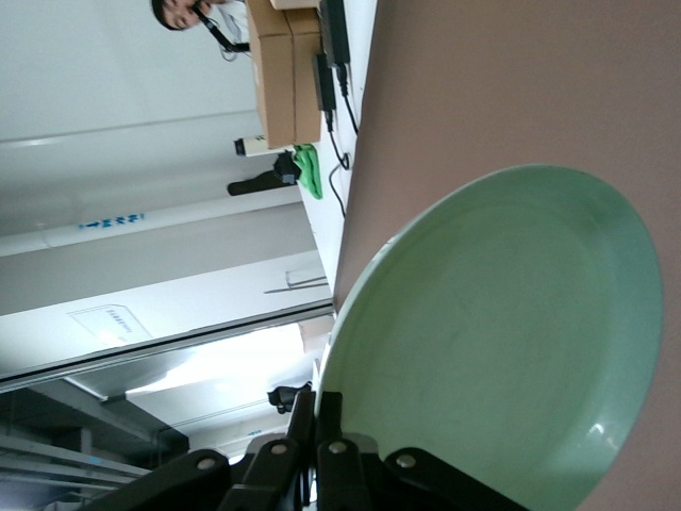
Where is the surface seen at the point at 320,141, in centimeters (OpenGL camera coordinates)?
(-6.2, 32.0, -111.0)

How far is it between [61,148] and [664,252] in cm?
319.1

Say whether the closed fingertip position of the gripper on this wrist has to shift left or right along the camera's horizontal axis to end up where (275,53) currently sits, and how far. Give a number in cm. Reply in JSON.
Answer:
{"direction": "left", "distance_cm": 14.6}

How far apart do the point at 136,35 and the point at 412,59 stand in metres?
2.44

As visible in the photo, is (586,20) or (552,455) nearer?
(552,455)

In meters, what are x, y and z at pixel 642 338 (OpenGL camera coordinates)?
(0.146, -0.038, -0.200)

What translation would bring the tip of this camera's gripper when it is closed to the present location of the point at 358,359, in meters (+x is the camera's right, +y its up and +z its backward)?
(0.016, 0.023, 0.000)

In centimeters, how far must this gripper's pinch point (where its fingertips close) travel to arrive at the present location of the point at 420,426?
5.6

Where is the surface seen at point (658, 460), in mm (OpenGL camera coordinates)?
(201, -128, -262)

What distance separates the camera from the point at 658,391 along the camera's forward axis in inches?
9.87

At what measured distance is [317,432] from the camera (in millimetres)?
130

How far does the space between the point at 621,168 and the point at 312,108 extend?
899mm

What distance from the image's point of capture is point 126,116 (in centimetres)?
261.4

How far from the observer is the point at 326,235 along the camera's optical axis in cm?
125.8

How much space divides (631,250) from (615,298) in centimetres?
2.7

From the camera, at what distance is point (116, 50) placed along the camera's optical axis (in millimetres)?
2329

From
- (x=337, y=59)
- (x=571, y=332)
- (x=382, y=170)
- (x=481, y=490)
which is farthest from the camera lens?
(x=337, y=59)

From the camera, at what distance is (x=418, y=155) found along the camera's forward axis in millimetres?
512

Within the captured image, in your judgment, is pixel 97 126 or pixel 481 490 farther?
pixel 97 126

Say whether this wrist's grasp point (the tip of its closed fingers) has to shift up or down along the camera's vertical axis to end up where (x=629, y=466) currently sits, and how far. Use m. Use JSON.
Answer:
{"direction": "down", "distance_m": 0.082}

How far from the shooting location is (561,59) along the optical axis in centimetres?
27.0

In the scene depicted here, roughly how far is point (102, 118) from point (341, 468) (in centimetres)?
304.9

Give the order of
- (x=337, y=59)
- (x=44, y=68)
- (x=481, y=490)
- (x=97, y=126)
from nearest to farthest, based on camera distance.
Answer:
1. (x=481, y=490)
2. (x=337, y=59)
3. (x=44, y=68)
4. (x=97, y=126)

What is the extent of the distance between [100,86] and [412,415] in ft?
9.57

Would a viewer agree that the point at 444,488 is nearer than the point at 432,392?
Yes

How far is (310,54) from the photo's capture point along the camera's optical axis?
94.2 cm

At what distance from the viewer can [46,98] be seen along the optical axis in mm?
2401
